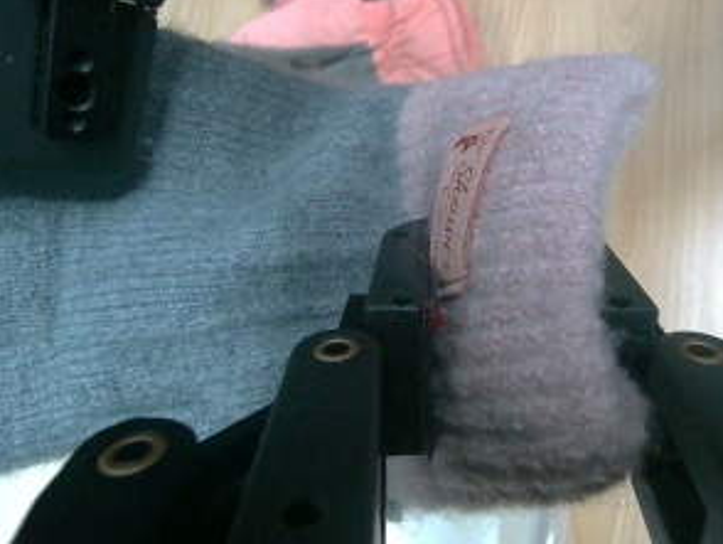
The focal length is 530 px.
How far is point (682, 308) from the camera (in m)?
0.283
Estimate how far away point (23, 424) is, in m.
0.119
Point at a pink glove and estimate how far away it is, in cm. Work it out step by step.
Location: (377, 11)
Edges: (254, 18), (470, 18)
Size in the image = 470 - 254 = 216 px
Actual size ≈ 14.7 cm
Depth = focal length × actual size / size in the image = 530 × 14.7 / 216 = 36.1 cm
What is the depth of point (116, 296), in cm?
13.2
